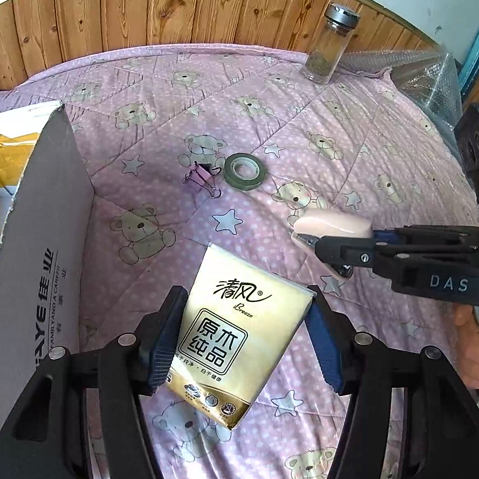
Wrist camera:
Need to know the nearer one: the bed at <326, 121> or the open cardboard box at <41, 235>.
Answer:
open cardboard box
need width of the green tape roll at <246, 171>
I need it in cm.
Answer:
5
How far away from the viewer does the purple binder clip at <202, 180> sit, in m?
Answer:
0.25
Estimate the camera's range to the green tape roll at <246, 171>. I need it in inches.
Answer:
11
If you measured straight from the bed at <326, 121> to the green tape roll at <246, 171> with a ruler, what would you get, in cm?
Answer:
20
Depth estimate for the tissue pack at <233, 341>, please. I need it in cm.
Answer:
9
